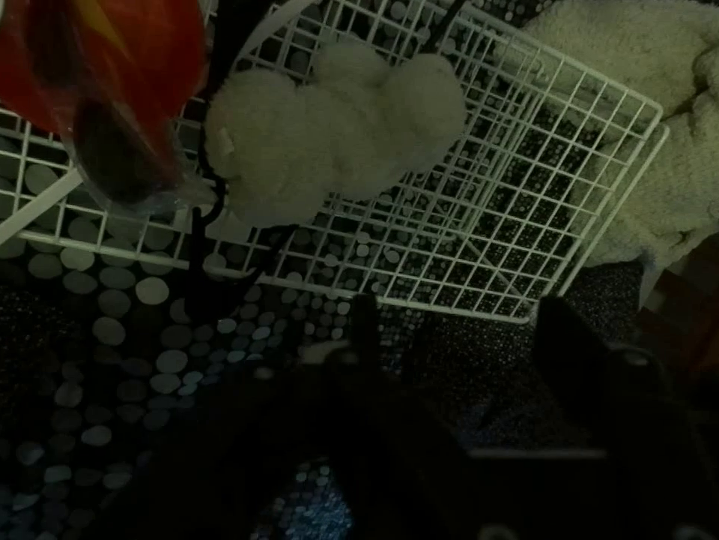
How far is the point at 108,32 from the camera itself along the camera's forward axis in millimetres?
303

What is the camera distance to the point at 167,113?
31.5cm

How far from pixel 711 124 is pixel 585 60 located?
0.651ft

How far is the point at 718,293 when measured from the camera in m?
1.237

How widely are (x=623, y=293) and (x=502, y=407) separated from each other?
326 millimetres

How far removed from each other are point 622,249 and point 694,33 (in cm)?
34.5

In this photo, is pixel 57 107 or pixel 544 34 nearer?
pixel 57 107

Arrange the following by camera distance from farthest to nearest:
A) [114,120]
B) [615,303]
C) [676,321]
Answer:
[676,321]
[615,303]
[114,120]

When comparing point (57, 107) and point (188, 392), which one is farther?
point (188, 392)

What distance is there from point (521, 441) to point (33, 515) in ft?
2.838

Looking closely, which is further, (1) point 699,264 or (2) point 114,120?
(1) point 699,264

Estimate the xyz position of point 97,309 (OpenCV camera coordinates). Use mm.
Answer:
(-359, 54, 752)

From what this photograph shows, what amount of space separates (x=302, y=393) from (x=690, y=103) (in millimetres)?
942

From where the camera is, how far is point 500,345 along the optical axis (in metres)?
1.008

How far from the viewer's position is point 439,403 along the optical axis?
99.2 cm

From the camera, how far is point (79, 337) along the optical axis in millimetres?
760

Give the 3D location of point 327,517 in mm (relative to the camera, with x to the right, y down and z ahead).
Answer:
(-65, 508, 1127)

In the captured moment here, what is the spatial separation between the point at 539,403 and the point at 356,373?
3.304 feet

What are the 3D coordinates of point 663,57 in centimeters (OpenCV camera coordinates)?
(45.6, -31.8, 82.7)

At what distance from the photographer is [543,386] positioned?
3.374 feet

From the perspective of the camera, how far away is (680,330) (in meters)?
1.318

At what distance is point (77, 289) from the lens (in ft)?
2.397

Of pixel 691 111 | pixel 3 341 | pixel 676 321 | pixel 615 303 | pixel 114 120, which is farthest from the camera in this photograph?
pixel 676 321
